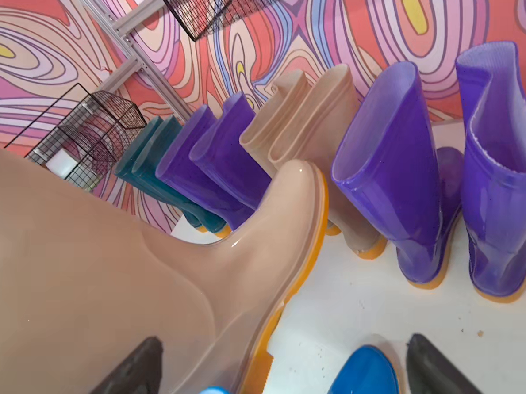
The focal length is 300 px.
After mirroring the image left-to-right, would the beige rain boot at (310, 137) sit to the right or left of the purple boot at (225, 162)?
left
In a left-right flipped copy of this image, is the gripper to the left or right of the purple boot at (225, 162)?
left
